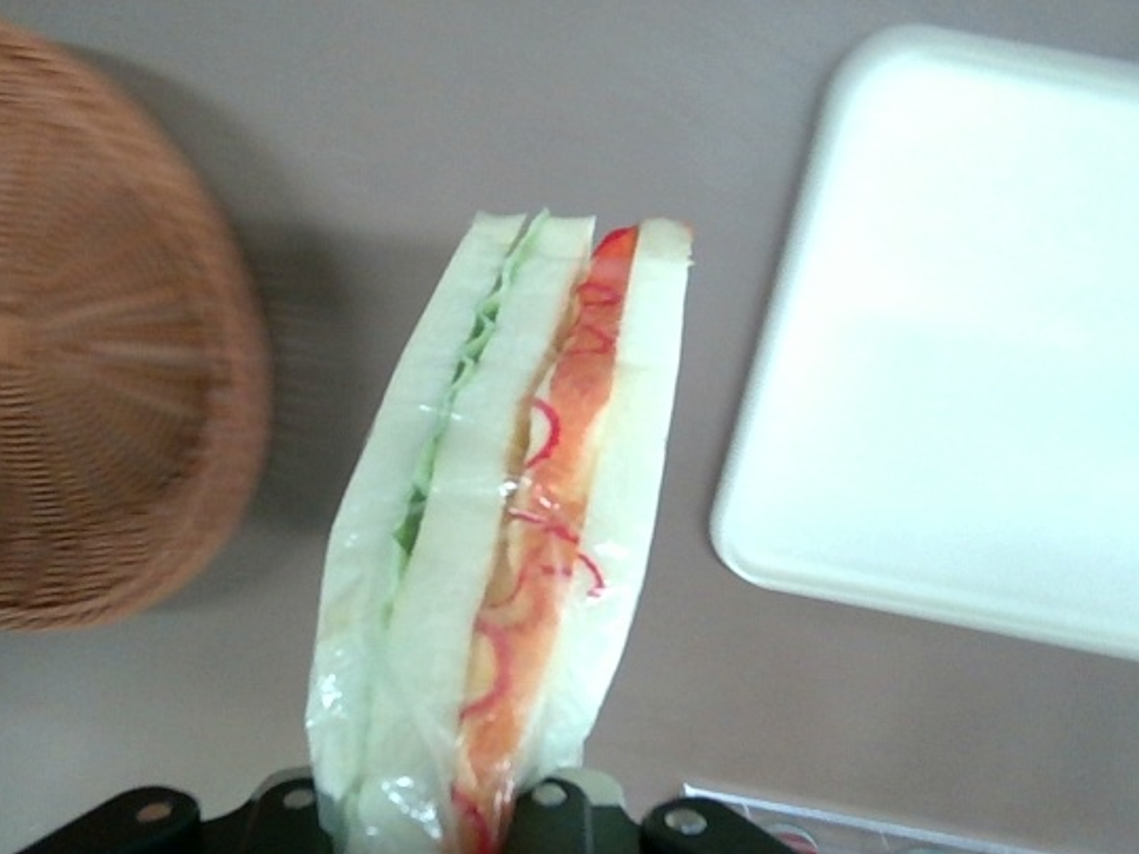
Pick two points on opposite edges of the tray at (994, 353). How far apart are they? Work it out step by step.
True size ≈ 27.8 cm
Opposite edges: (946, 621), (1057, 52)
Size in pixels = √((1057 − 946)² + (621 − 52)²) = 580 px
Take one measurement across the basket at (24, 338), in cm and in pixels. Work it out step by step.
True size ≈ 27.0 cm
Opposite edges: (58, 49), (58, 627)
Size in pixels = 627 − 49 = 578 px
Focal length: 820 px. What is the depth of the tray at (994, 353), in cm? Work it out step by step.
Distance from the camera = focal length × true size / size in pixels = 820 × 27.8 / 580 = 39.3 cm
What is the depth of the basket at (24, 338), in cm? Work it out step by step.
Distance from the camera = focal length × true size / size in pixels = 820 × 27.0 / 578 = 38.3 cm
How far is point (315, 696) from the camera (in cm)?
11.3
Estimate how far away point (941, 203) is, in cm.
37.0
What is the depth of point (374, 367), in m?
0.42
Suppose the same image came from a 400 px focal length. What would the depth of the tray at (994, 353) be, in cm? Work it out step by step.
Distance from the camera = focal length × true size / size in pixels = 400 × 27.8 / 580 = 19.2 cm
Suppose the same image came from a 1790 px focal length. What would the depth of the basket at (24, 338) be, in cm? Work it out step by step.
Distance from the camera = focal length × true size / size in pixels = 1790 × 27.0 / 578 = 83.6 cm
